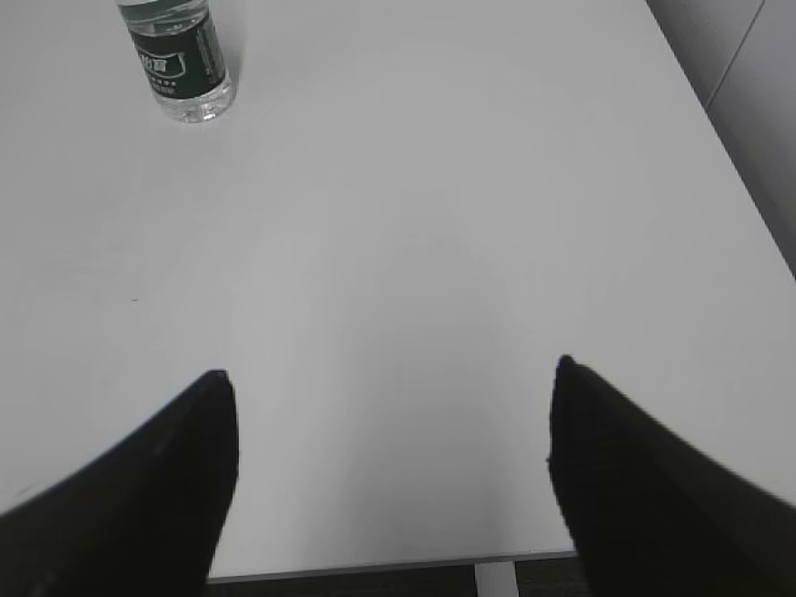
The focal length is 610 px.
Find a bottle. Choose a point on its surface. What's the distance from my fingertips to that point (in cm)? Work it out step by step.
Where the fingertips would meet: at (394, 403), depth ≈ 12.1 cm
Bottle: at (172, 31), depth ≈ 41.7 cm
Ahead = object depth − fingertip depth = 41.7 − 12.1 = 29.6 cm
Right of the fingertips ≈ -15.4 cm
Down from the fingertips ≈ -19.1 cm
Straight-line distance = √(ahead² + right² + down²) = √(29.6² + (-15.4)² + (-19.1)²) = 38.4 cm
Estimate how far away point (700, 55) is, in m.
0.58
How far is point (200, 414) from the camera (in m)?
0.10
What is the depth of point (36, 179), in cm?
44.0
